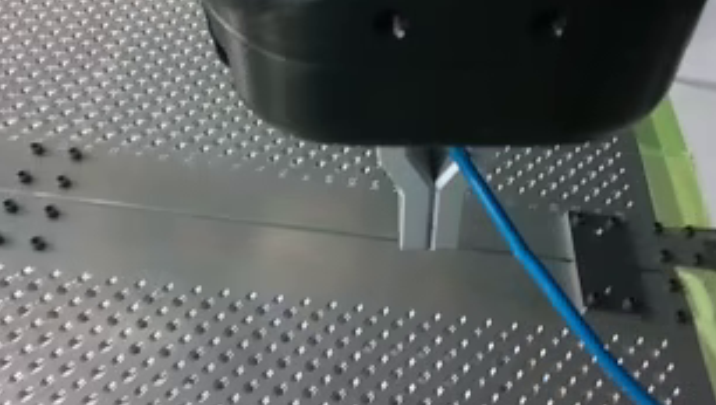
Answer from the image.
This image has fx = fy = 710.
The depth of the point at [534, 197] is 62.7 cm.
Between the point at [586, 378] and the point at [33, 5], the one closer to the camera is the point at [586, 378].
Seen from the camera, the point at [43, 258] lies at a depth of 52.6 cm.
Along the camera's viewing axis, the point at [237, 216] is 57.2 cm out.
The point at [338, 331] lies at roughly 51.9 cm from the camera.
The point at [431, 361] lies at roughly 51.4 cm from the camera.
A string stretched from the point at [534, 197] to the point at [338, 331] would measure 22.5 cm.
